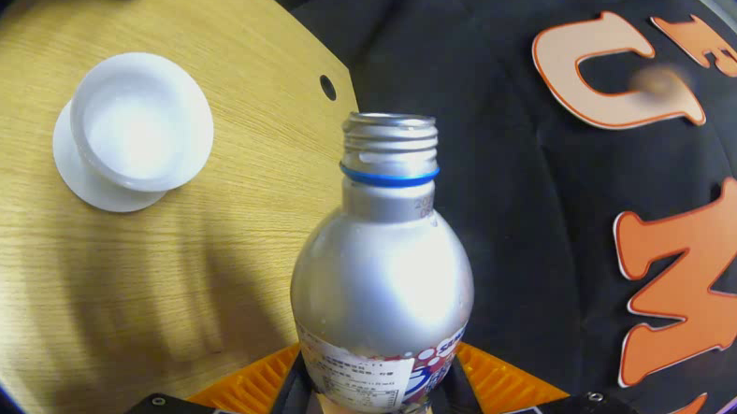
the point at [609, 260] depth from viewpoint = 28cm
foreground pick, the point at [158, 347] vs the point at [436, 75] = the point at [158, 347]
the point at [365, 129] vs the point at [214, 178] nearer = the point at [365, 129]
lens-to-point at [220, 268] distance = 18cm
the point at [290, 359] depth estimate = 11cm
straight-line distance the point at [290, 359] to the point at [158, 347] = 8cm
